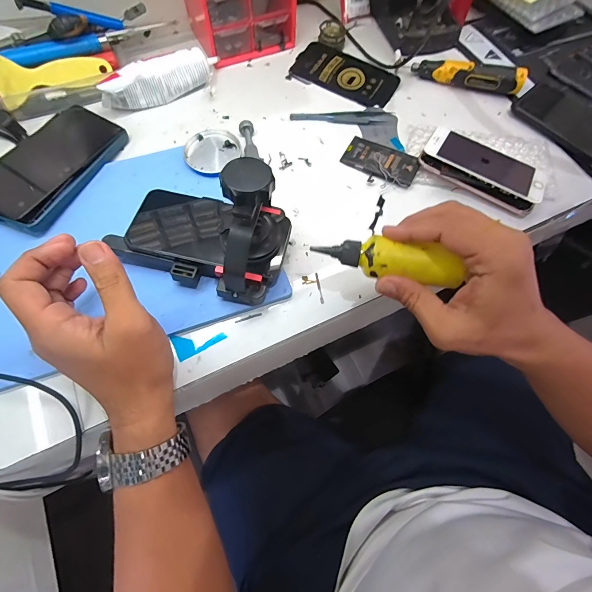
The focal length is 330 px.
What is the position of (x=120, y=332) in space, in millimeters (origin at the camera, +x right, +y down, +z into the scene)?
(-116, 24, 215)

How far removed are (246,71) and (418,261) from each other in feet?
1.249

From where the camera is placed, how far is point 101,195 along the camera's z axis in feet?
1.172

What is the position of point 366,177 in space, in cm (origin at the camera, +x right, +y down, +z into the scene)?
(8.2, -13.9, 38.0)

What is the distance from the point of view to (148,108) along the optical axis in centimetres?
41.6

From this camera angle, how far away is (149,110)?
41.7cm

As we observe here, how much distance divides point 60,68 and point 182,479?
47.5cm

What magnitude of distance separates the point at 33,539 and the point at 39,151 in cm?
81.3

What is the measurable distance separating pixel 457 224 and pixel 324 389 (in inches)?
34.79

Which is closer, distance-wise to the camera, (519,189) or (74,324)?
(74,324)

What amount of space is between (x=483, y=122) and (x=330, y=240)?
0.276 meters

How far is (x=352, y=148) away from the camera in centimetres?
39.7

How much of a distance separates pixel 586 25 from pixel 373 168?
1.622 feet

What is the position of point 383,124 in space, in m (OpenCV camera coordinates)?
(0.111, -0.219, 0.417)

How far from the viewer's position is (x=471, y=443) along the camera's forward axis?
1.410 feet

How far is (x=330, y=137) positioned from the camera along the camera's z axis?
1.337 feet

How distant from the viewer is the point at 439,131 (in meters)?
0.388

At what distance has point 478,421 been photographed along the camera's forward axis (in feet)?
1.516

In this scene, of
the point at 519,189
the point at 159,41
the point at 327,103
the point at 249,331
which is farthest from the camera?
the point at 159,41

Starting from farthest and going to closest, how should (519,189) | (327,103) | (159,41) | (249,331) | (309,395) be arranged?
(309,395), (159,41), (327,103), (519,189), (249,331)

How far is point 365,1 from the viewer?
47.0 cm

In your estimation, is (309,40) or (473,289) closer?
(473,289)

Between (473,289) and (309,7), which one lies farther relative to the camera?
(309,7)
